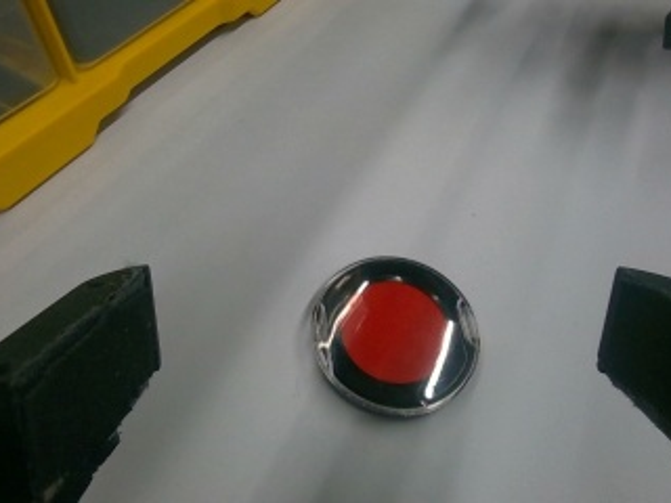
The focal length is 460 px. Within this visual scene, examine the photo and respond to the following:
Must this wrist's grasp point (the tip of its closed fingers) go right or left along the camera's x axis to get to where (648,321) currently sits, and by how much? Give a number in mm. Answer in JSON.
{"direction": "right", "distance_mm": 44}

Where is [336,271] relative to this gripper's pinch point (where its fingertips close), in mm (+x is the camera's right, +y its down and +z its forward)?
(-10, 1, 80)

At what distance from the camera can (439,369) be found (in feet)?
0.537

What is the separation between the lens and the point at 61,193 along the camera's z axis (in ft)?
0.665

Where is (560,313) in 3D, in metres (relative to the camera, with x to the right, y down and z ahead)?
(0.095, 0.026, 0.190)

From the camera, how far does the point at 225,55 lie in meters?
0.278

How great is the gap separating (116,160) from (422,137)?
156mm

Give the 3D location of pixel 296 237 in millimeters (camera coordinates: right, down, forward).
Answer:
(-17, -6, 202)

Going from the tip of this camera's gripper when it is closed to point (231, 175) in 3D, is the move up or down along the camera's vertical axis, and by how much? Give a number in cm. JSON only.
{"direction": "up", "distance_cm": 4.5}

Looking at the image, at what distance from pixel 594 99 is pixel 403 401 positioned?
233mm

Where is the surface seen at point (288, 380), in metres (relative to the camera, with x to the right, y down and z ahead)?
(-0.017, 0.047, 0.165)

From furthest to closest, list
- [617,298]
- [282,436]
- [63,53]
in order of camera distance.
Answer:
[63,53] > [282,436] > [617,298]

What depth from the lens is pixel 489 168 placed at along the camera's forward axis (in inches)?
9.35

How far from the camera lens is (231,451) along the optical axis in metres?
0.150

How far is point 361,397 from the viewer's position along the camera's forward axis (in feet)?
0.511

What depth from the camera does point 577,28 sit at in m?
0.324

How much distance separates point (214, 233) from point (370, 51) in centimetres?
17.1

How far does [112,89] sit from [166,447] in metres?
0.165

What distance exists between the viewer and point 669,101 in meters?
0.281

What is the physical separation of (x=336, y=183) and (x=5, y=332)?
0.486ft

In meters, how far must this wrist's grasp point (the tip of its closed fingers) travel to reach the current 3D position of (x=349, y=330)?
0.061

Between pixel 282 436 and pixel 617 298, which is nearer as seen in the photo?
pixel 617 298

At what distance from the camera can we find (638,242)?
0.215m

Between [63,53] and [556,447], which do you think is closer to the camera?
[556,447]

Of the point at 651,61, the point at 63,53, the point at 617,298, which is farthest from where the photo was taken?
the point at 651,61

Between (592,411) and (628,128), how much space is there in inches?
7.08

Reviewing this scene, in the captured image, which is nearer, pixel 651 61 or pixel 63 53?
pixel 63 53
